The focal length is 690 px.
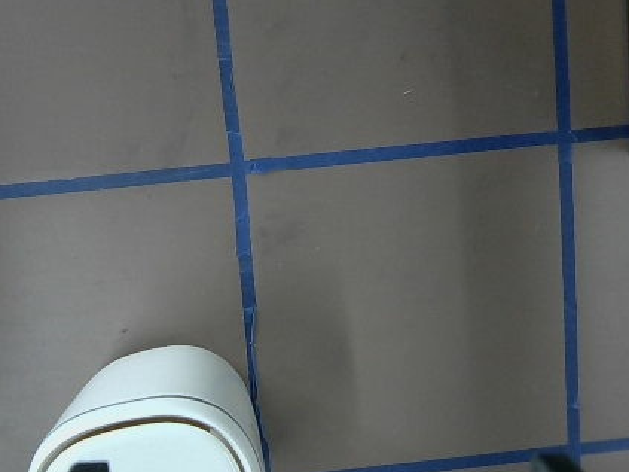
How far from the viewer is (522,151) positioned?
1.657ft

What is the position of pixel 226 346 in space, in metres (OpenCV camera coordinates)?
(-0.065, 0.081, 0.504)

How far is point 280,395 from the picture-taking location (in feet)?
1.685

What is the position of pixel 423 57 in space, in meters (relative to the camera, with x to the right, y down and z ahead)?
(0.076, -0.126, 0.487)

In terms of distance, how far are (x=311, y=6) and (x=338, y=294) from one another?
0.205 meters

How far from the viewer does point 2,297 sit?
1.578 feet

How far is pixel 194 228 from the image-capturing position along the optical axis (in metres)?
0.488

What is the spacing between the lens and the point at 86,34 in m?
0.459

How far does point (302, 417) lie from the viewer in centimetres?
51.8

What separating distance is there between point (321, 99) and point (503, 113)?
131 mm

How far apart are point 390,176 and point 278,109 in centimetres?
9.3

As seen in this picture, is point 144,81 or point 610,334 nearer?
point 144,81

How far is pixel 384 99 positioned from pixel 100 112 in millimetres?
199

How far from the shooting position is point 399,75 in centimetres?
48.7

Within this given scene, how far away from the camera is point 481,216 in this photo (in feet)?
1.670

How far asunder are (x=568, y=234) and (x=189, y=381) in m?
0.297

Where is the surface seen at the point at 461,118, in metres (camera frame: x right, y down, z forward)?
(0.105, -0.084, 0.496)

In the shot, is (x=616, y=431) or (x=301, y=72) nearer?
(x=301, y=72)

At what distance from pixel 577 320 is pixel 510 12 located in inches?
9.11

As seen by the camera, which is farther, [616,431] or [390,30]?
[616,431]

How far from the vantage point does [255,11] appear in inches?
18.47
